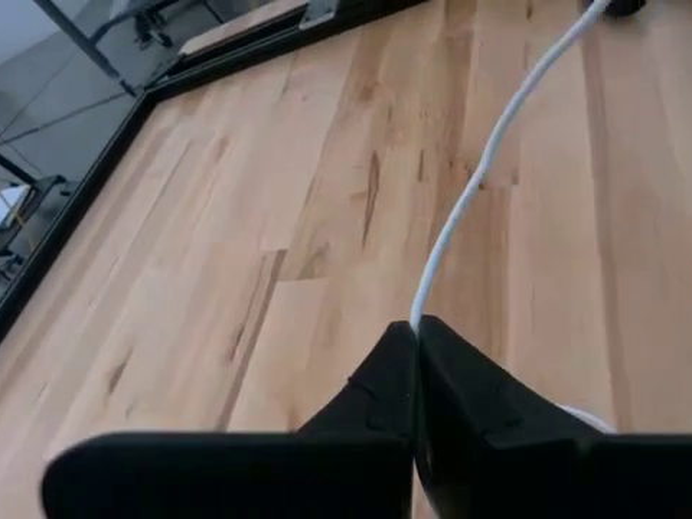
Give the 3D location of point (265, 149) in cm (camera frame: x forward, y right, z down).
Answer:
(48.0, -8.1, -11.2)

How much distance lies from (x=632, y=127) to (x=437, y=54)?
0.679 feet

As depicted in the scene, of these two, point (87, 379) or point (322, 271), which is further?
point (87, 379)

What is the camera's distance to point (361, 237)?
34.0cm

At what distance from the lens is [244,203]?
440 millimetres

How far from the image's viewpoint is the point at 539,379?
22.2 centimetres

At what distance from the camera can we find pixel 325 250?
0.350 meters

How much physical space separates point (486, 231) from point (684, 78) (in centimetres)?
15.9

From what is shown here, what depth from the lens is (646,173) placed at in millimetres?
258

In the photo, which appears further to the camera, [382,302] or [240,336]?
[240,336]

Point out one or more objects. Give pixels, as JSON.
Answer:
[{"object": "white cord", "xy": [418, 306]}]

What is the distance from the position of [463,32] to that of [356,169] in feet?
0.576

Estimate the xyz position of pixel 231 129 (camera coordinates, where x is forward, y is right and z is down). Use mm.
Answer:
(545, -131, -150)

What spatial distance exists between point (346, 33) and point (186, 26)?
345.4 cm

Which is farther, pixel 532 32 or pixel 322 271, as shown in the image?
pixel 532 32

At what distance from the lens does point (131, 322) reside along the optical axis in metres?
0.415

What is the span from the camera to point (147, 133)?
66.3cm

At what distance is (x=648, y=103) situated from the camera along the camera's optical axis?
286 mm
